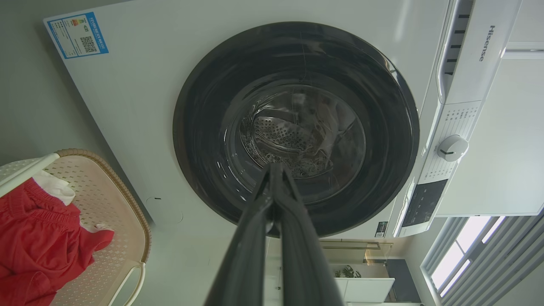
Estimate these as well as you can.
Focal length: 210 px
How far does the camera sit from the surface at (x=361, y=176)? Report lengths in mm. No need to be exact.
451
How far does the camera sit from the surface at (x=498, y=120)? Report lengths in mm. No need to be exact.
440
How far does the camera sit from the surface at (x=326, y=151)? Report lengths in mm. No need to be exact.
473
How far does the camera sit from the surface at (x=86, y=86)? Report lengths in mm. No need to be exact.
412
